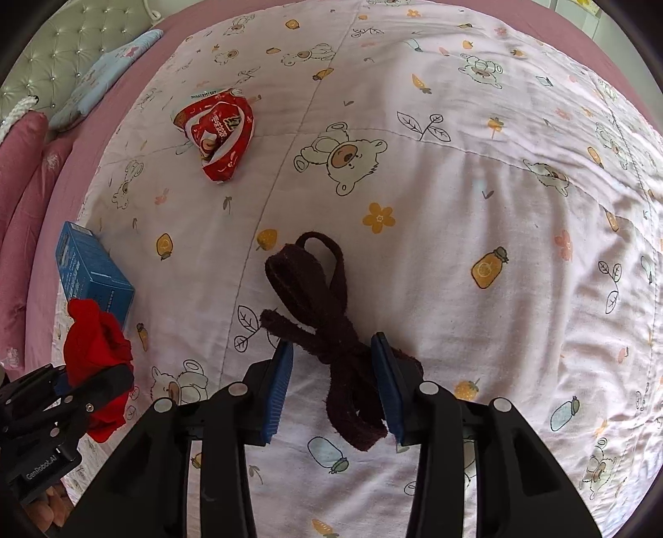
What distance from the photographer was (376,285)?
126mm

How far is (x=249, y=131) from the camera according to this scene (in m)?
0.156

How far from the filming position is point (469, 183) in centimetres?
12.6

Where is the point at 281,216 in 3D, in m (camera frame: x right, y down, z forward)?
(-0.029, -0.036, 0.145)

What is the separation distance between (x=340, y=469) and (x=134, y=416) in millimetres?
167

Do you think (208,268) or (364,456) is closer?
(364,456)

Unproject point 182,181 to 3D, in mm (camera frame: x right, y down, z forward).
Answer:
(-119, -78, 170)

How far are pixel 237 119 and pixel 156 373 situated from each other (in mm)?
191

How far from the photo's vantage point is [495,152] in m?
0.127

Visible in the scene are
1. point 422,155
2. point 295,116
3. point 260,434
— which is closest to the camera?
point 260,434

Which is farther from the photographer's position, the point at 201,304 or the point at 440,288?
the point at 201,304

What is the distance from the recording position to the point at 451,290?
0.118 m

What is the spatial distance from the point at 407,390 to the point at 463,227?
9.1 cm

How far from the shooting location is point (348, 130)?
0.148 metres

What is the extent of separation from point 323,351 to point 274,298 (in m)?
0.041

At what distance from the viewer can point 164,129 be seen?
196 millimetres

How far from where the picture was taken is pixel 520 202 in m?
0.115

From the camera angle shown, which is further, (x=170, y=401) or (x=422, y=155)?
(x=422, y=155)

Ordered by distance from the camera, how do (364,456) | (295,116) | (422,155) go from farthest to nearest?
(295,116)
(422,155)
(364,456)

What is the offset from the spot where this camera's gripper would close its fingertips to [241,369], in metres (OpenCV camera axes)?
(-0.051, 0.016, 0.003)

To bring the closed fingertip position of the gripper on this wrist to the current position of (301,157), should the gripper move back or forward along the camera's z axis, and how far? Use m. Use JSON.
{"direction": "forward", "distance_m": 0.022}

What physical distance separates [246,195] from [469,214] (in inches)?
5.38

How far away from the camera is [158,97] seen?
0.223m

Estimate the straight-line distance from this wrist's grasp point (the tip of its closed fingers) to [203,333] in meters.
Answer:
0.080

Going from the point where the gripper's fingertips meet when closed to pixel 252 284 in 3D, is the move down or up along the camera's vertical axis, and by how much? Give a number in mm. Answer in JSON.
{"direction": "up", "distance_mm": 33}

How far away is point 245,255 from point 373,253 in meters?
0.075

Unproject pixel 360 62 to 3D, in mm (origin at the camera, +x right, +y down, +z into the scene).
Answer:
(27, -189, 162)
